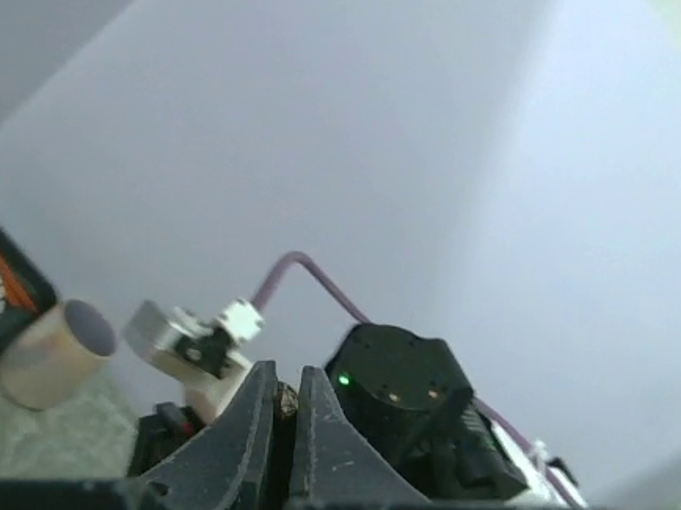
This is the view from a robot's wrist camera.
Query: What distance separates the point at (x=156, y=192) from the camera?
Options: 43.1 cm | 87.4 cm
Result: 87.4 cm
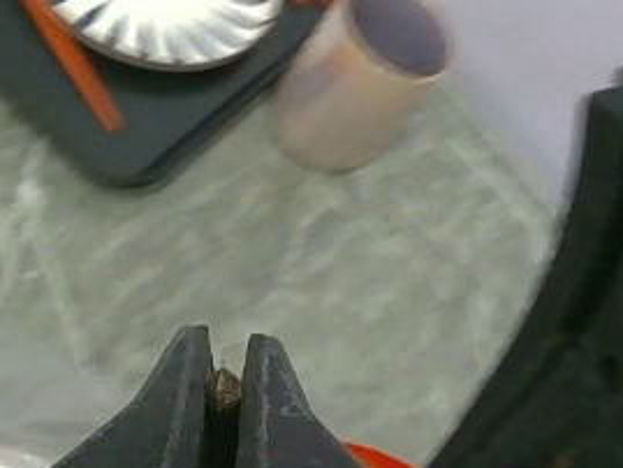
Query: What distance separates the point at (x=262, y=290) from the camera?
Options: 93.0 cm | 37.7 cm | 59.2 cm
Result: 59.2 cm
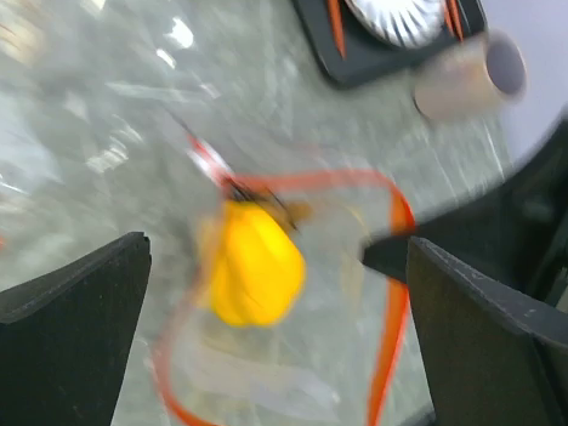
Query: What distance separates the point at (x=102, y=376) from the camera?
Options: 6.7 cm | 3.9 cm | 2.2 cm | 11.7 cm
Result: 11.7 cm
